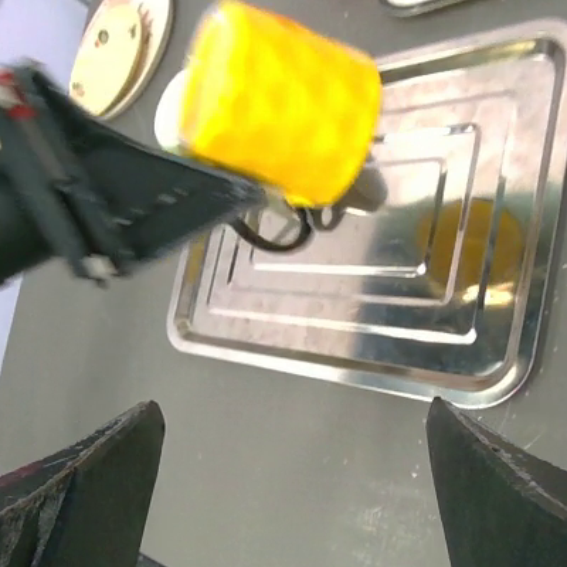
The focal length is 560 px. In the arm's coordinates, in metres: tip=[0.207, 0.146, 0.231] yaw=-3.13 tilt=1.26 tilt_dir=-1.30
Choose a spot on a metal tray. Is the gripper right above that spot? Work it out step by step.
Metal tray: pixel (417, 299)
Where the gripper would land: (538, 460)
Gap right in the image ≈ -0.069 m
Gap up in the image ≈ 0.114 m
Image right, in the arm's axes = (cos(yaw), sin(yaw)) = (cos(-3.13), sin(-3.13)) = (-1.000, -0.012)
Image up, in the arm's axes = (-sin(yaw), cos(yaw)) = (0.012, -1.000)
Move = gap right × image right + gap up × image up = -0.069 × (-1.000, -0.012) + 0.114 × (0.012, -1.000) = (0.070, -0.113) m
New position = tip + move = (0.207, 0.146) + (0.070, -0.113) = (0.277, 0.033) m
Distance to move = √(0.070² + (-0.113)²) = 0.133 m
Lined up (within 0.02 m)? 0.133 ≥ 0.02, so no
